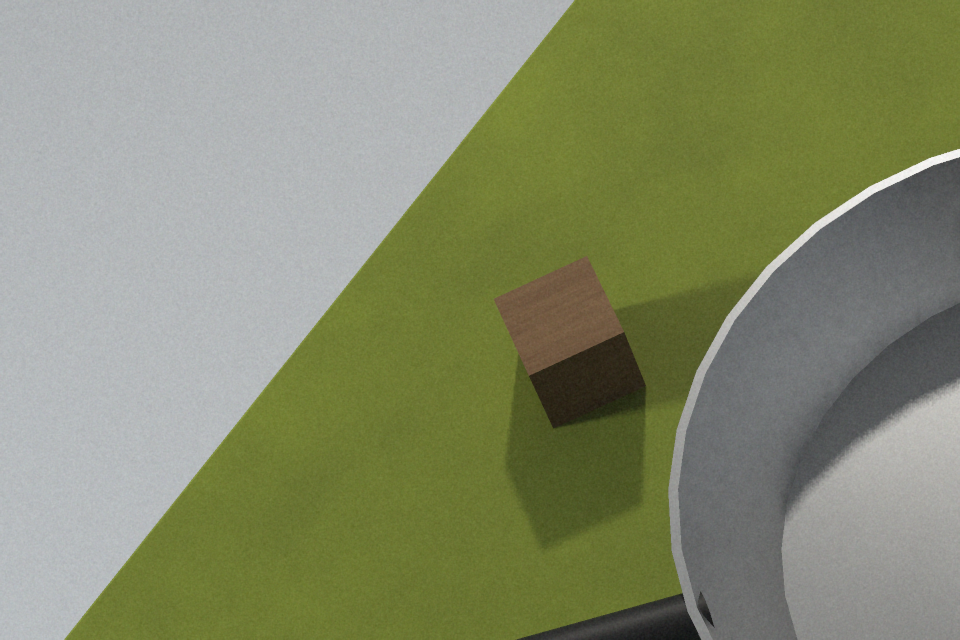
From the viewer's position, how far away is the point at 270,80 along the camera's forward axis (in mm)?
2099

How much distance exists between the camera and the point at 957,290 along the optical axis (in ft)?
3.310

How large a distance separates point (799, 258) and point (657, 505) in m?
0.090

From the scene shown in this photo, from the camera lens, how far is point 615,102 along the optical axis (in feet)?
3.589

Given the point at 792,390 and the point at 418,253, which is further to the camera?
the point at 418,253

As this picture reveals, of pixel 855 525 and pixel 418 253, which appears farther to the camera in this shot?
pixel 418 253

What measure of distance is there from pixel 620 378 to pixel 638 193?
3.14 inches

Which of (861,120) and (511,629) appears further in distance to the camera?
(861,120)

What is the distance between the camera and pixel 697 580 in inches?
36.91

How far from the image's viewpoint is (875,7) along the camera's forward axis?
108.8 centimetres

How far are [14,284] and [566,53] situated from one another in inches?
39.72

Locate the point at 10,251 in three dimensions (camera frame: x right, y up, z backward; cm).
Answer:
(-30.6, 4.5, -207.7)

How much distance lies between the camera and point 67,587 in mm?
1924

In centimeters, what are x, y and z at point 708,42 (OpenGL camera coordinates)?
(7.9, 9.6, -109.8)

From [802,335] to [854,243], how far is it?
3.3 cm

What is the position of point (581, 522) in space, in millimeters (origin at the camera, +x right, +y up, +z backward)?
(32, -64, -1007)

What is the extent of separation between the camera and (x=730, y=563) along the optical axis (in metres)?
0.956

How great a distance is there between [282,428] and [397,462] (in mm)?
44

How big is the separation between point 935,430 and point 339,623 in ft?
0.647

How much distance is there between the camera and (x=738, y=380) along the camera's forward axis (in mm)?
980

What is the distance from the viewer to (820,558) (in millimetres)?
974
